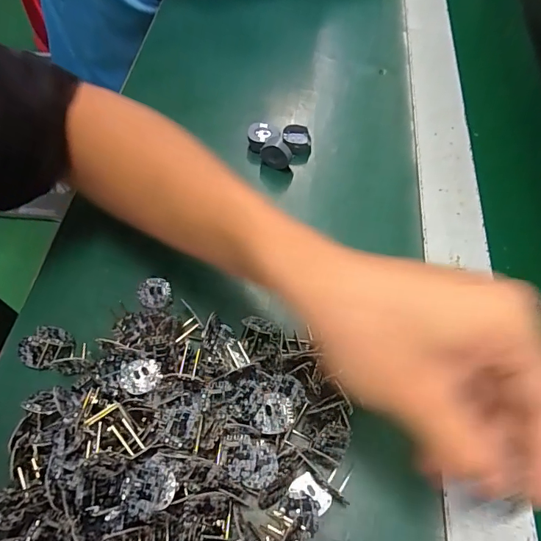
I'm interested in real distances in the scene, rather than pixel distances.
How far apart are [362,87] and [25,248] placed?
47.37 inches

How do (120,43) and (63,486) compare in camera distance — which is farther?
(120,43)

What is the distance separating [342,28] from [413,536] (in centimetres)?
50.8

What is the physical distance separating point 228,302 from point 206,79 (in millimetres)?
452

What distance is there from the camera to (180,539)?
21.9 centimetres

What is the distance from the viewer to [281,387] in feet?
0.825

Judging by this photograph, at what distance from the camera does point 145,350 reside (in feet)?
0.892

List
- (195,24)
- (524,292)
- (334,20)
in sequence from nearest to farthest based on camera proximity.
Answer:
(524,292) < (334,20) < (195,24)

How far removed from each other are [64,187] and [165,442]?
112.7 cm

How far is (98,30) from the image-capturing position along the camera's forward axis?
0.649 meters

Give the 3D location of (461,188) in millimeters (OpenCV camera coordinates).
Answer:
(165, -71, 367)

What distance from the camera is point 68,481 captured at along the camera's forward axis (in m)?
0.233

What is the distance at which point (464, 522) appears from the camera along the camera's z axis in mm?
241

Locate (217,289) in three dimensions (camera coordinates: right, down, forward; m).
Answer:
(-0.042, 0.015, 0.338)

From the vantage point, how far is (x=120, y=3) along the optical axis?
0.591 metres

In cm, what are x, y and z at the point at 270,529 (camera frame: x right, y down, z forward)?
(0.0, 14.5, 23.8)

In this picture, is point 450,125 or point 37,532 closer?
point 37,532

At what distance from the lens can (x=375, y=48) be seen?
0.462 m

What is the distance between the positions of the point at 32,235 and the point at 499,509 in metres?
1.400

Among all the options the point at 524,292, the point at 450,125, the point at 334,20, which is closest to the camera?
the point at 524,292

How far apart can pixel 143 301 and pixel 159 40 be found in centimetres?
47.5

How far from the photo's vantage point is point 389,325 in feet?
0.535

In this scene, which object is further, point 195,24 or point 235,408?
point 195,24
